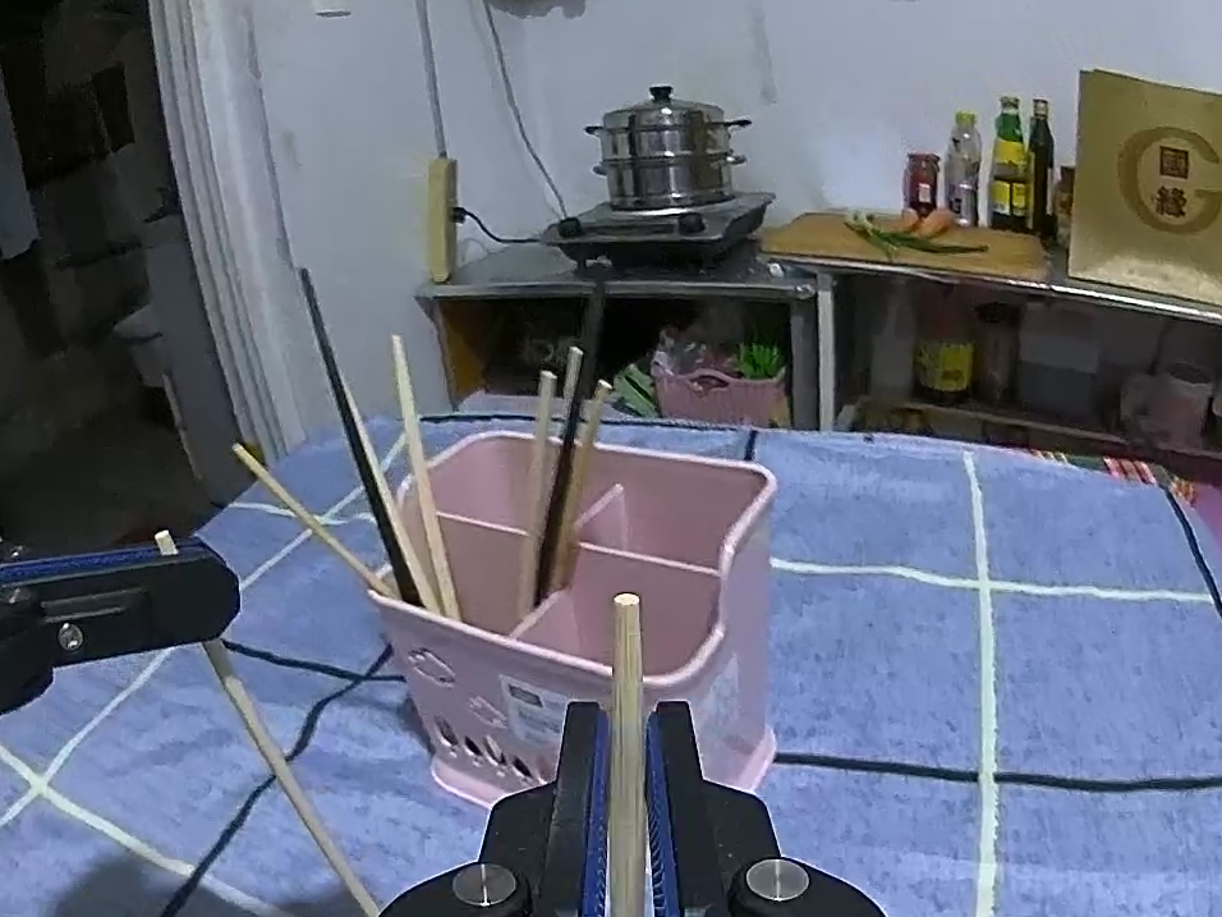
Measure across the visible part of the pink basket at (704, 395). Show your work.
Real size ~ 22.4 cm
Edges: (656, 392), (785, 399)
Size in pixels = sqrt((785 - 656)**2 + (399 - 392)**2) = 129 px
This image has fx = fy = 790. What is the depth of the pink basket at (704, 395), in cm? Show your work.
Distance = focal length * real size / size in pixels = 790 * 22.4 / 129 = 137.2 cm
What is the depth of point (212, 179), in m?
1.071
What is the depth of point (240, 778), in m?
0.360
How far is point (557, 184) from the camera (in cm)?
170.1
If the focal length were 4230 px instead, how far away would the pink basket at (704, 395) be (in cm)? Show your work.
Distance = focal length * real size / size in pixels = 4230 * 22.4 / 129 = 734.5 cm
